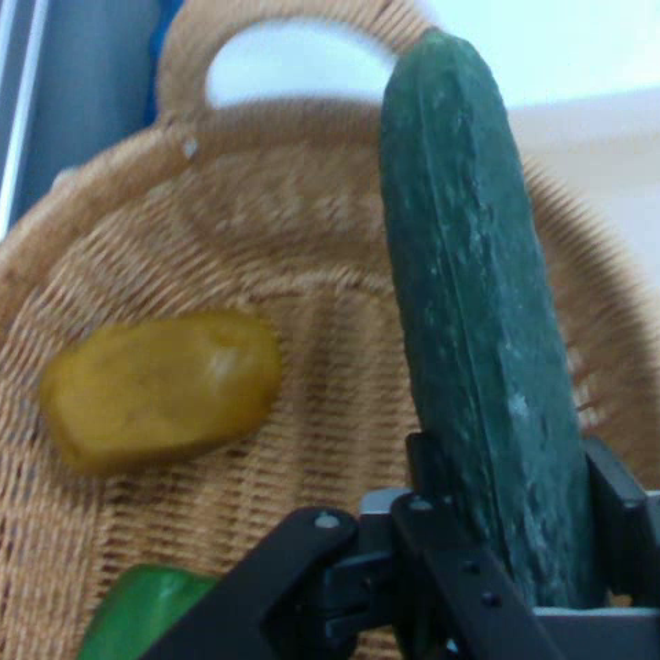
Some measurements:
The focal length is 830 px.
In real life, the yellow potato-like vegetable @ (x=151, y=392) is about 8.7 cm long.
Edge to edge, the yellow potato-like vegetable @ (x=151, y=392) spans 5.1 cm.
